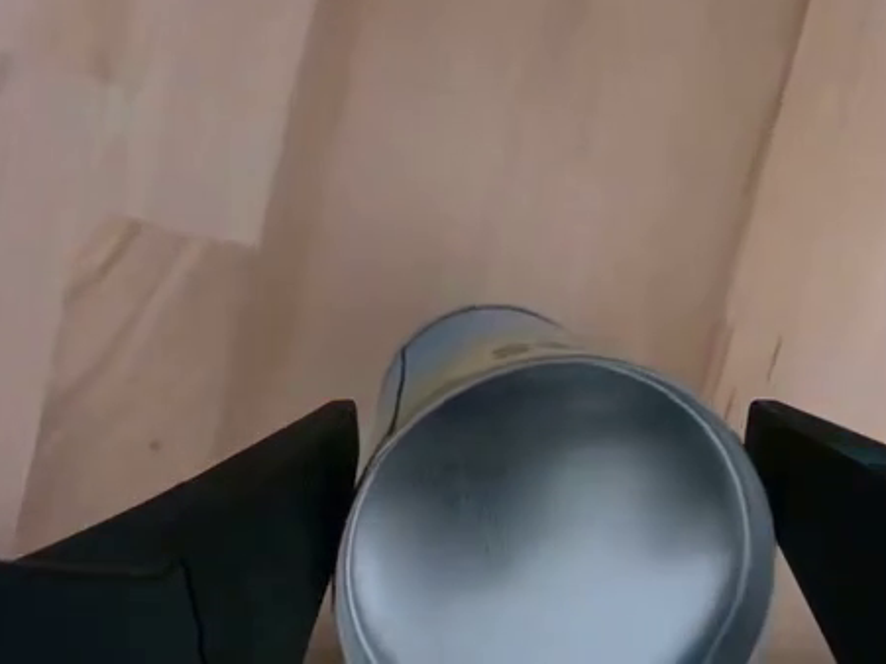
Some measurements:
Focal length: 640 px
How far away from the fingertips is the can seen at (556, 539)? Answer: The Euclidean distance from the gripper fingertips to the can seen at (556, 539) is 1.9 centimetres.
